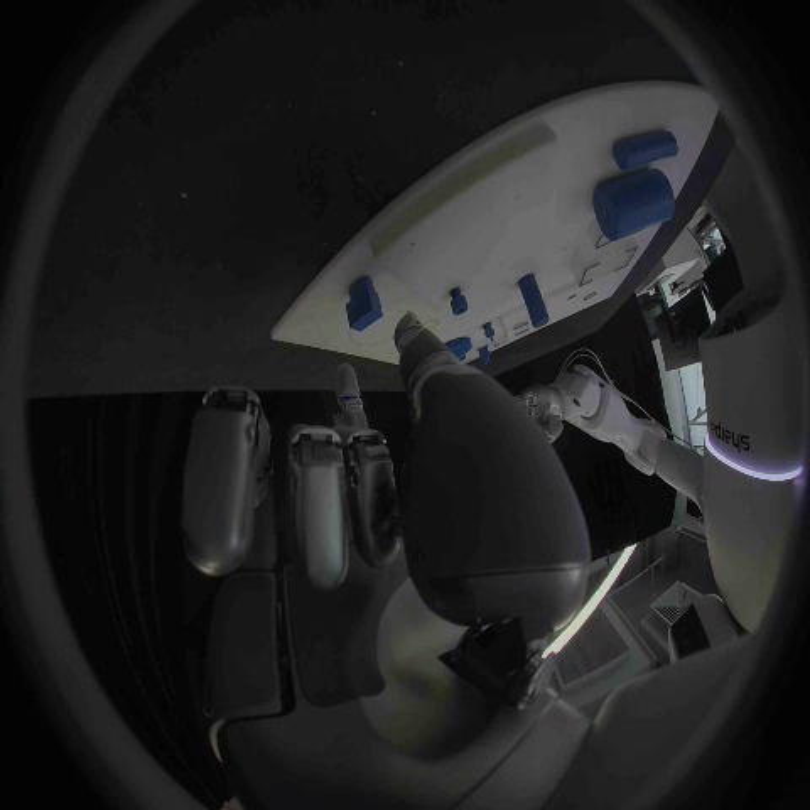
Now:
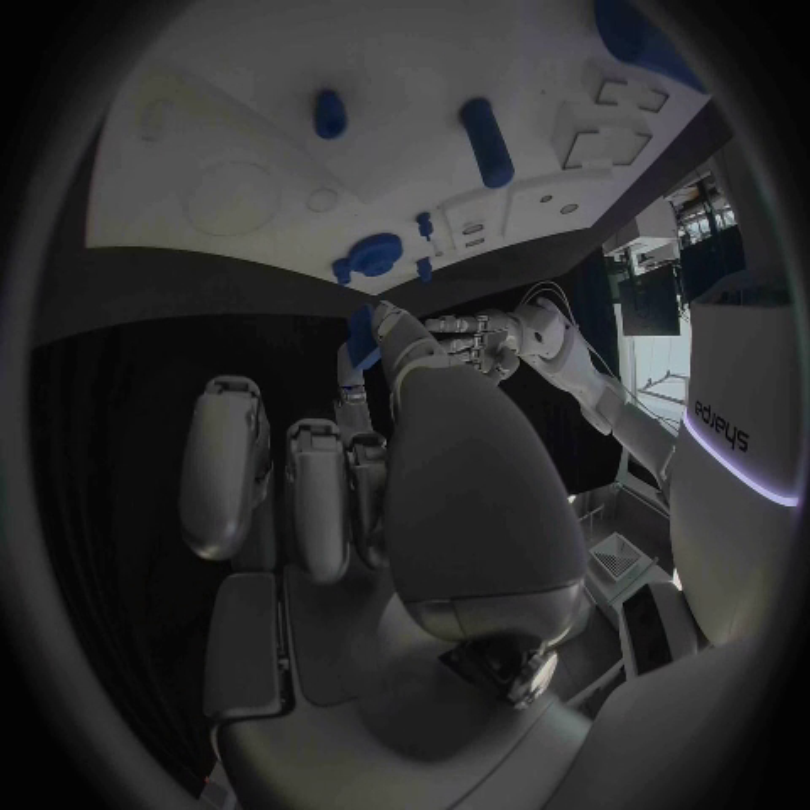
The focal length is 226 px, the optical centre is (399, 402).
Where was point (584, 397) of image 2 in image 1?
[626, 444]
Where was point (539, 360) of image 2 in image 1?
[580, 419]
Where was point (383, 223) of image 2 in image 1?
[461, 332]
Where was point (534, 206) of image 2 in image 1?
[563, 303]
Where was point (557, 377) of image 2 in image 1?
[599, 431]
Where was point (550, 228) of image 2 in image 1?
[578, 309]
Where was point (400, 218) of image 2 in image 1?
[472, 328]
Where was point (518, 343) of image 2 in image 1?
[561, 409]
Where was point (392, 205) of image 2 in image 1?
[468, 322]
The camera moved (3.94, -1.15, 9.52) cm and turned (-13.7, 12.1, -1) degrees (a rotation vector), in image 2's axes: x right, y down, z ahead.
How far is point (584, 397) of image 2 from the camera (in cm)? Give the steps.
Same point in image 1: (626, 444)
Lens distortion: too large to triangulate
Estimated depth ≈ 44.2 cm
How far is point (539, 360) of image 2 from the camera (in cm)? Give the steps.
Same point in image 1: (580, 419)
Lens distortion: too large to triangulate
Estimated depth ≈ 40.7 cm
